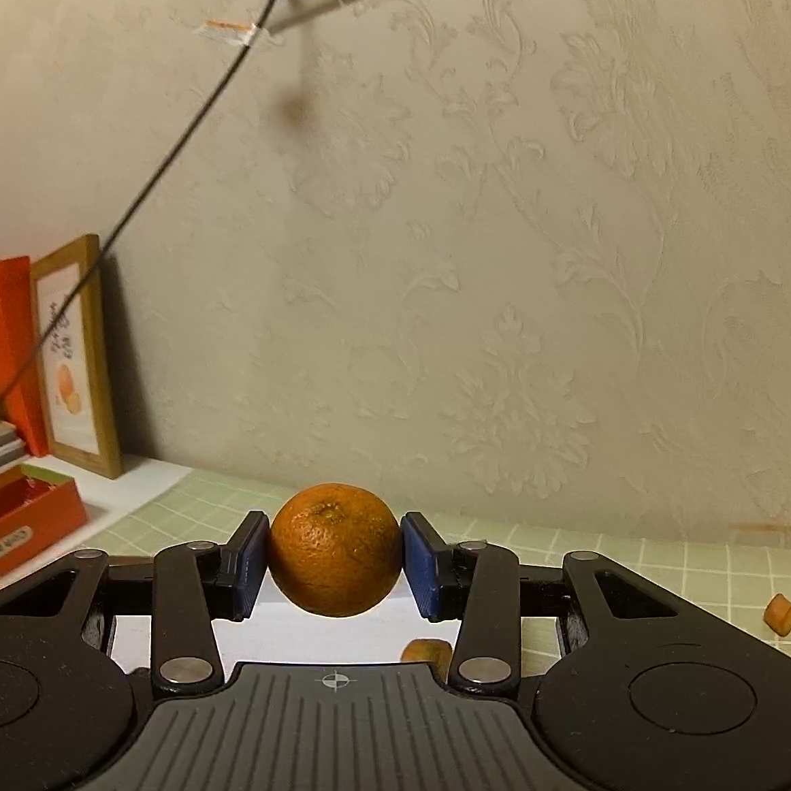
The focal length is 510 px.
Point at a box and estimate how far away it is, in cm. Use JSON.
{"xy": [13, 515], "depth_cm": 45.9}
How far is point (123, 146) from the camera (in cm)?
57.3
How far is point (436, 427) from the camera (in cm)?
45.7
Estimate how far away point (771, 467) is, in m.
0.290
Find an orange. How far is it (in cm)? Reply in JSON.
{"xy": [334, 540], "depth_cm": 12.0}
